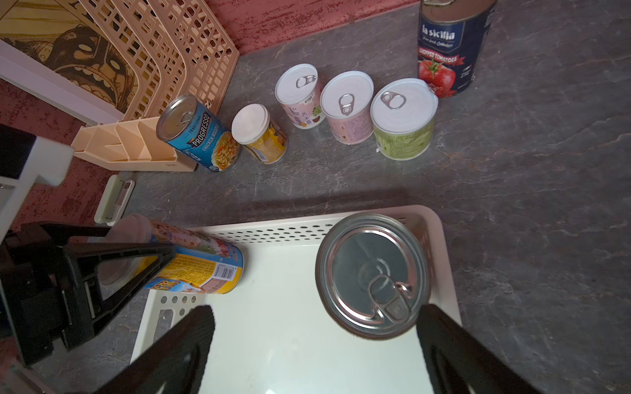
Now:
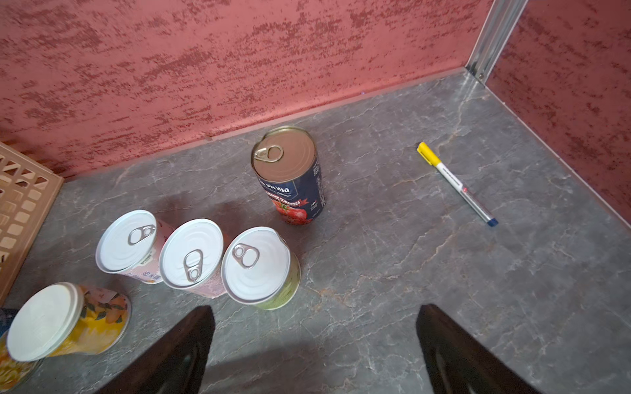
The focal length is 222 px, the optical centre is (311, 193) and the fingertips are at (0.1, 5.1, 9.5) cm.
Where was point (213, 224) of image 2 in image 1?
[365, 76]
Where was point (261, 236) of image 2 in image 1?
[410, 87]
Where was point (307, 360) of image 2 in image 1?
[425, 200]
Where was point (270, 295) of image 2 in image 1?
[412, 130]
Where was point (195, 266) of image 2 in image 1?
[348, 104]
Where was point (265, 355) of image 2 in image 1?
[388, 189]
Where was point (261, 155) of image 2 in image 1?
[431, 0]
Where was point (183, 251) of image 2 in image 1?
[338, 94]
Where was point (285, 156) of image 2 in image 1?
[458, 0]
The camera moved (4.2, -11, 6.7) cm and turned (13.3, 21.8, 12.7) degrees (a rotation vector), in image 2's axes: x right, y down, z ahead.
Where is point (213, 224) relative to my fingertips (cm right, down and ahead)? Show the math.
Match in image 1: (365, 76)
Lens distortion: small, but non-square pixels can throw off triangulation
Estimated depth ≈ 26.5 cm
Right of the camera ≈ -11.7 cm
Down from the camera ≈ 3.5 cm
From the fingertips = (right, down, depth) - fingertips = (-11.7, 3.5, 26.5) - (0.1, 5.1, 9.5) = (-11.8, -1.6, 17.0) cm
Would closing now pinch that exact spot? no
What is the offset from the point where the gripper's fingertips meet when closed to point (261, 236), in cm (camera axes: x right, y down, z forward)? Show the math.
Match in image 1: (410, 87)
Lens distortion: small, but non-square pixels can throw off triangulation
Estimated depth ≈ 24.9 cm
Right of the camera ≈ -5.6 cm
Down from the camera ≈ 4.6 cm
From the fingertips = (right, down, depth) - fingertips = (-5.6, 4.6, 24.9) - (0.1, 5.1, 9.5) = (-5.7, -0.5, 15.4) cm
Would closing now pinch that exact spot? no
